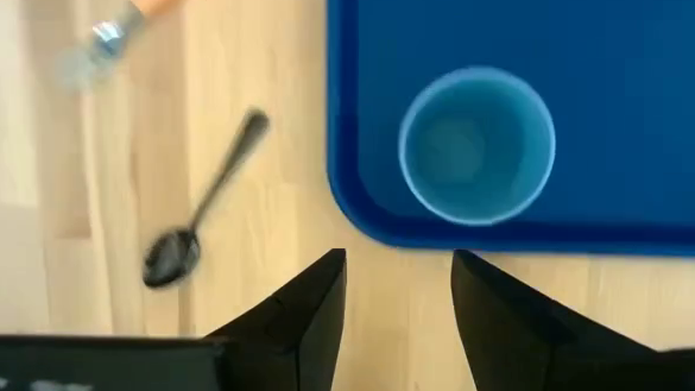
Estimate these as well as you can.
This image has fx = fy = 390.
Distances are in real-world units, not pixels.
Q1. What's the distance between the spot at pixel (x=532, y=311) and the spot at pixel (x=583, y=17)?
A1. 30.7 cm

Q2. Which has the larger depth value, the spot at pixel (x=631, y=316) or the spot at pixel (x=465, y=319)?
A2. The spot at pixel (x=631, y=316)

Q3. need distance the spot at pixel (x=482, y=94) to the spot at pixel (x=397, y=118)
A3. 9.3 cm

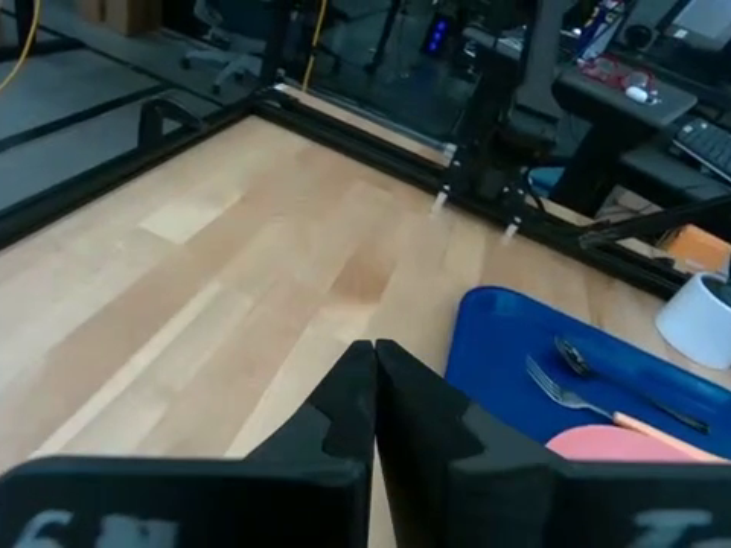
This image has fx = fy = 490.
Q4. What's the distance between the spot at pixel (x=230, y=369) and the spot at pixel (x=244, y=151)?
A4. 36.1 cm

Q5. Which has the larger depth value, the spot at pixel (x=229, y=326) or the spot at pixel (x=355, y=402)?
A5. The spot at pixel (x=229, y=326)

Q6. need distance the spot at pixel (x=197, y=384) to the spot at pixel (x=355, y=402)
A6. 29.8 cm

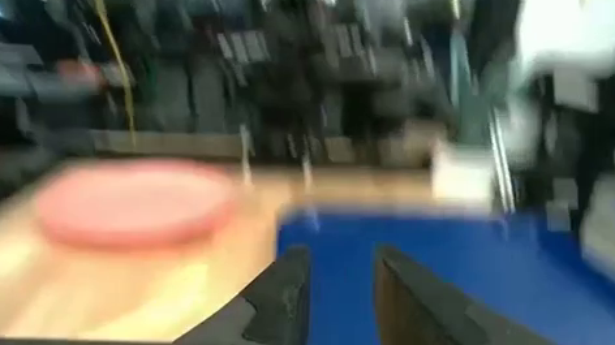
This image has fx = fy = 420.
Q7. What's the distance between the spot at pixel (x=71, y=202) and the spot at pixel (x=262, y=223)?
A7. 27.0 cm

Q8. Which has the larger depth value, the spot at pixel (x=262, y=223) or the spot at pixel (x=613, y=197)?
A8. The spot at pixel (x=613, y=197)

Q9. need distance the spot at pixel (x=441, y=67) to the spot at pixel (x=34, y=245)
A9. 62.1 cm

